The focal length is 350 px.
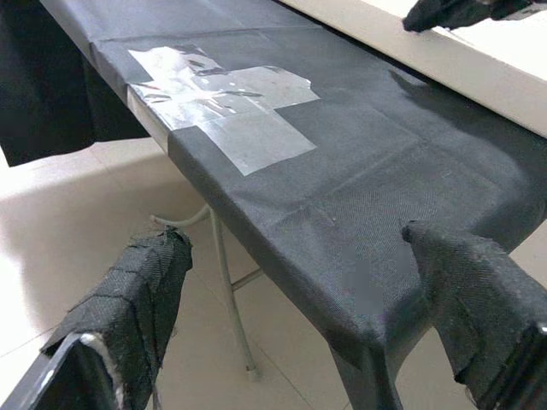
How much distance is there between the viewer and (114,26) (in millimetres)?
274

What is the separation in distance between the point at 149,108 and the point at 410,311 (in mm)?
180

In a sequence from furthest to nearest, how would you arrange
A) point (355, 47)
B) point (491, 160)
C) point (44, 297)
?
point (44, 297) → point (355, 47) → point (491, 160)

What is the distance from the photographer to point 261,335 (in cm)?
83.4

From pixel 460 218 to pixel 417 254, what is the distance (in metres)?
0.108

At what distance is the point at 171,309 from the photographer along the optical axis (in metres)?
0.085

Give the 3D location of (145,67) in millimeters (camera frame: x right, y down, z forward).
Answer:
(-93, -95, 242)

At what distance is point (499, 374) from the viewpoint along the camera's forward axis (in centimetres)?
6.4

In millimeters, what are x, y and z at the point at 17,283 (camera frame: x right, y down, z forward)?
(-602, 182, 796)

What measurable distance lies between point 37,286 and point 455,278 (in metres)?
0.967

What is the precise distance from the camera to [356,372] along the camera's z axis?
135 millimetres

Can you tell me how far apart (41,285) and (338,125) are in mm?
867

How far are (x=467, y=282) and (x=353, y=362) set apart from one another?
3.03 inches

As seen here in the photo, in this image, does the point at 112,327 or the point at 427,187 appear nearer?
the point at 112,327

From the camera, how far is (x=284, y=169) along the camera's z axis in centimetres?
19.2

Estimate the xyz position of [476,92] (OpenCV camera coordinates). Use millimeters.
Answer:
(170, -96, 297)

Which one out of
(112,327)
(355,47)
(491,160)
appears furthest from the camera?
(355,47)

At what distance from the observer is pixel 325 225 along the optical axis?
0.550ft

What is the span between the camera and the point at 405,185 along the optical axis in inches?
7.97

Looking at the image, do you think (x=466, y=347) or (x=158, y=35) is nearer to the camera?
(x=466, y=347)

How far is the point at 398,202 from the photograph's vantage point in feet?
0.624

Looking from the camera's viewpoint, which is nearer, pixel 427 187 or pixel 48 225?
pixel 427 187

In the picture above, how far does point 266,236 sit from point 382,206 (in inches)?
2.71
